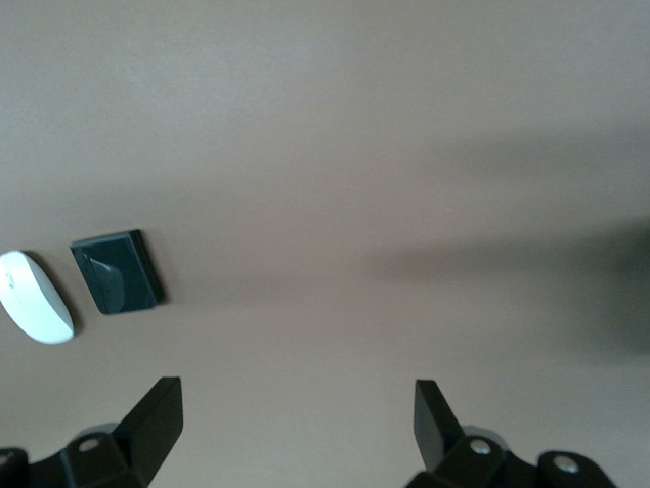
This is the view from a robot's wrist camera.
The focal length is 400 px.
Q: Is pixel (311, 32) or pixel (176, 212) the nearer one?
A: pixel (311, 32)
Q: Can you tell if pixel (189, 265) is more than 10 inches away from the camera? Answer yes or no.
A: yes
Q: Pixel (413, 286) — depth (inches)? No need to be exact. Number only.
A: 15
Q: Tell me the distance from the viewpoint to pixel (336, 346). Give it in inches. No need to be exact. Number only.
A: 16
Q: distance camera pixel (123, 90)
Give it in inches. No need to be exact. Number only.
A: 14
